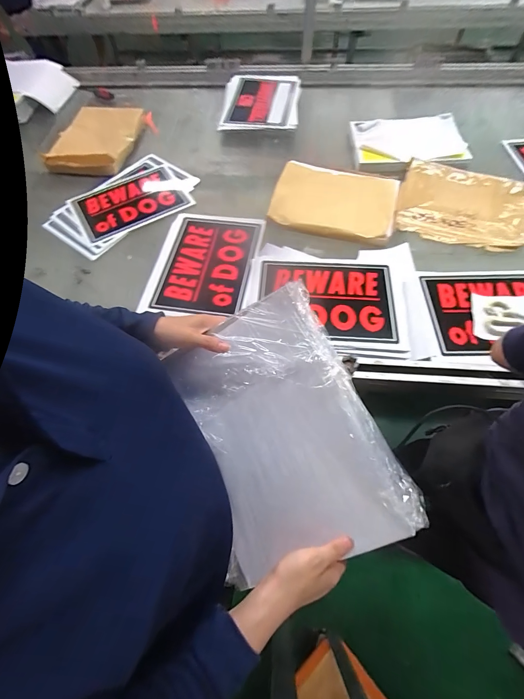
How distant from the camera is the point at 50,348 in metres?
0.235

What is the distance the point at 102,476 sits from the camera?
0.221 m

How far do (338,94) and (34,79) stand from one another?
1277 mm

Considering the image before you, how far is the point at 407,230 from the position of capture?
911 millimetres

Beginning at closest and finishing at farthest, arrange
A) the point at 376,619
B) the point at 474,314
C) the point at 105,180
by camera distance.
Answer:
1. the point at 474,314
2. the point at 105,180
3. the point at 376,619

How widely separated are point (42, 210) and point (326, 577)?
1.491 m

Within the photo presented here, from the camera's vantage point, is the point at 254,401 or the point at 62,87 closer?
the point at 254,401

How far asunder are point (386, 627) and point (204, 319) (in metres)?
1.491

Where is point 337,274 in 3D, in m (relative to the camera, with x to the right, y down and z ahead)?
(0.191, -0.190, 0.785)

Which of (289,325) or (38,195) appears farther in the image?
(38,195)

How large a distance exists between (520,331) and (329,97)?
1394 mm

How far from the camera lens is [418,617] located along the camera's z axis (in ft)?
3.889

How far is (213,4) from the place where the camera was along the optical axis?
184.9 centimetres

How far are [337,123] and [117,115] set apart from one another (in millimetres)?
893

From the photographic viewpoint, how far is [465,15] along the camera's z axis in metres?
1.646

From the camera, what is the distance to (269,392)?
44.1 centimetres

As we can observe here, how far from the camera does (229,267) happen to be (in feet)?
2.704

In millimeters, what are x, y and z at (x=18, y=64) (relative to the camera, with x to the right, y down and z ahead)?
(-1006, -1178, 1277)

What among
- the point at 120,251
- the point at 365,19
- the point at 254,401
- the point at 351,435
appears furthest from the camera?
the point at 365,19

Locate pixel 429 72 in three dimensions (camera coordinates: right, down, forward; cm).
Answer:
(72.1, -119.0, 132.7)

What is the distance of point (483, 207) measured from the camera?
36.81 inches

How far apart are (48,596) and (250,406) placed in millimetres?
302

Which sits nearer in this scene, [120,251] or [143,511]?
[143,511]
